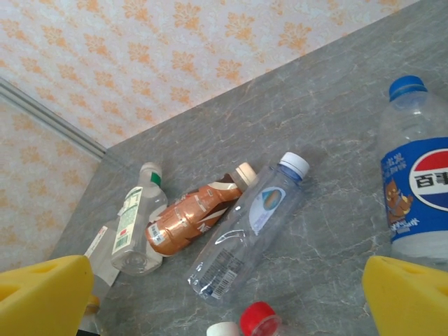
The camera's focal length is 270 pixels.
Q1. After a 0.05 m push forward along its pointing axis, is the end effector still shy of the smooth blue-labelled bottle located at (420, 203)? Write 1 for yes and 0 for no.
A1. 1

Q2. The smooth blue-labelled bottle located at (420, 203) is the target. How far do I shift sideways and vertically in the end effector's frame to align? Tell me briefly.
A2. Go 0.134 m right and 0.033 m down.

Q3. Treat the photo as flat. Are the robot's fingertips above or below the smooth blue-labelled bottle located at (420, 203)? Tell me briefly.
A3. The robot's fingertips appear below the smooth blue-labelled bottle located at (420, 203) in the photo.

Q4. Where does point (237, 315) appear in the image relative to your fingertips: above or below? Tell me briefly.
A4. Point (237, 315) appears below the fingertips in the image.

